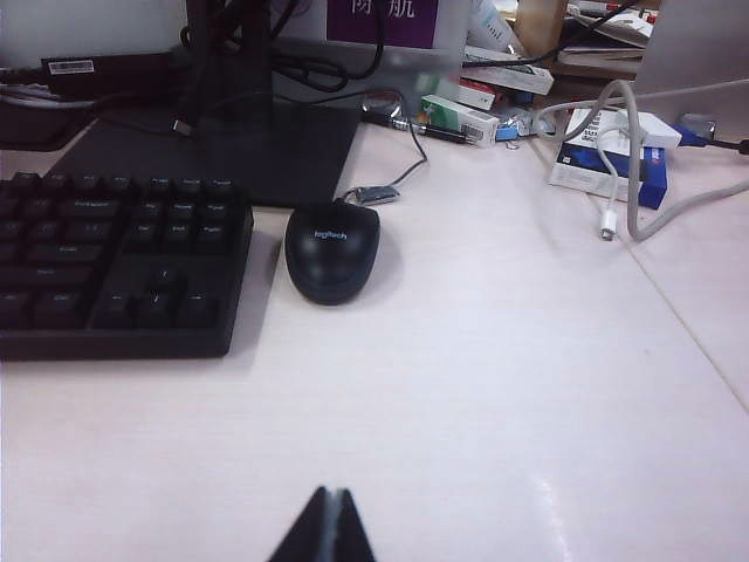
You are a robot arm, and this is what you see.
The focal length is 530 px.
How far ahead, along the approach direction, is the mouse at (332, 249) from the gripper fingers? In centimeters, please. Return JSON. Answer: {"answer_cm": 23.0}
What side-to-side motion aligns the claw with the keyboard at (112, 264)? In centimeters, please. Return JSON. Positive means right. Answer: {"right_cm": -14.5}
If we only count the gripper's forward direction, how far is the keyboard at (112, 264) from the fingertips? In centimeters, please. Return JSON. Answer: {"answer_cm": 20.1}
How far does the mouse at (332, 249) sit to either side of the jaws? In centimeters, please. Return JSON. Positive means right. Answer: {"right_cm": -2.5}
